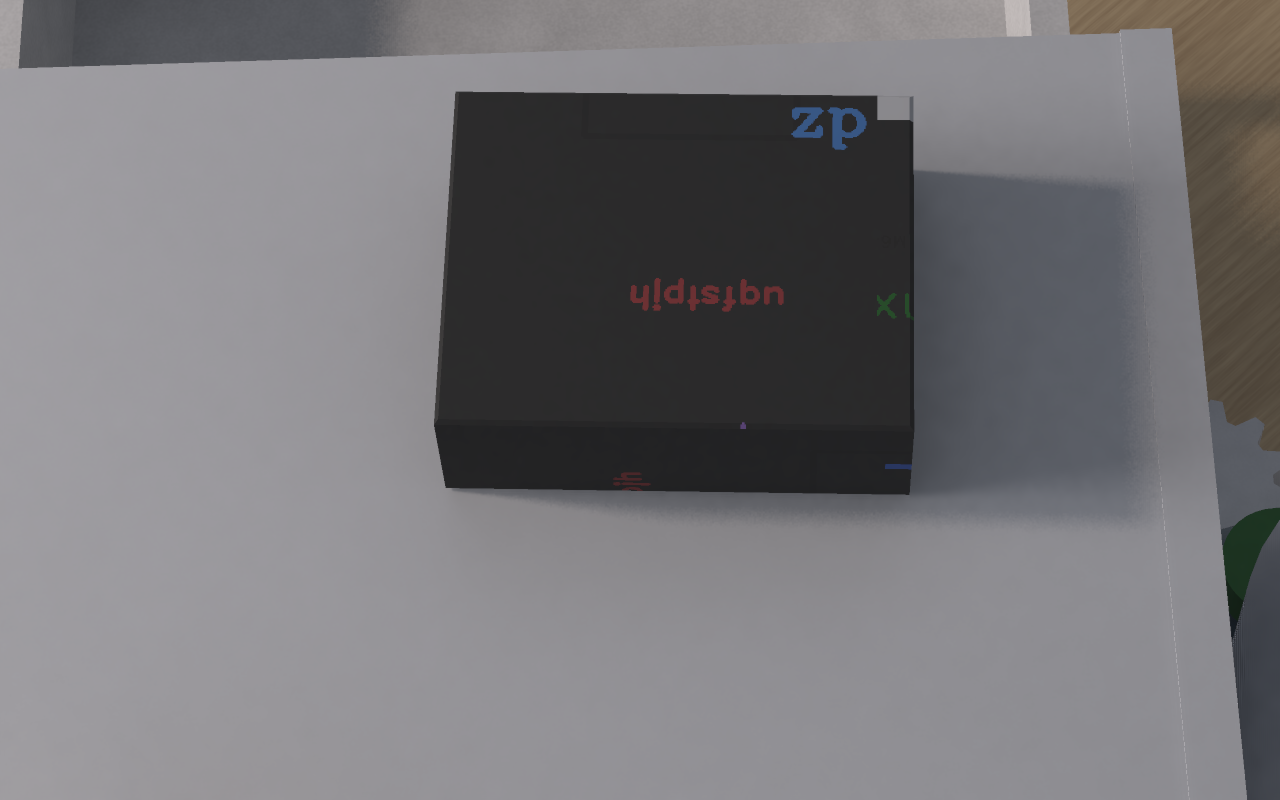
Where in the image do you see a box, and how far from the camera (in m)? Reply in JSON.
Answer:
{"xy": [678, 293], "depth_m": 0.680}

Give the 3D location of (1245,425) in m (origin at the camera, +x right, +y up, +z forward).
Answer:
(0.173, -0.007, 1.045)

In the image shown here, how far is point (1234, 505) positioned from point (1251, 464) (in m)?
0.014

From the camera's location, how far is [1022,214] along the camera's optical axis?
718 millimetres

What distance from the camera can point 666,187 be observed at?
69.1 cm

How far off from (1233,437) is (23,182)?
1.420 ft

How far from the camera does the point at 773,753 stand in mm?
668

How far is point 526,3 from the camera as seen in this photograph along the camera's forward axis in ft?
2.750

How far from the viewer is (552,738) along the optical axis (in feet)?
2.201

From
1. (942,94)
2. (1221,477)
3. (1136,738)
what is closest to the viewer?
(1136,738)

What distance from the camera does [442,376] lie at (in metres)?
0.674

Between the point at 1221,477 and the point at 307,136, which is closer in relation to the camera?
the point at 307,136

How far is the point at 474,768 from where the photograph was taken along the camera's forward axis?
66.9 cm

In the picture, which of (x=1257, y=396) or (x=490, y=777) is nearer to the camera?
(x=490, y=777)

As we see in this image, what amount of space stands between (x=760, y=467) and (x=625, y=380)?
31mm

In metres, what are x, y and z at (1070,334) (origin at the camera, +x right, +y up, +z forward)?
(0.083, 0.013, 0.705)

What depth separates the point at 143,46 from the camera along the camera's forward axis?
836mm

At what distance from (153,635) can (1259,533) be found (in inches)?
13.94
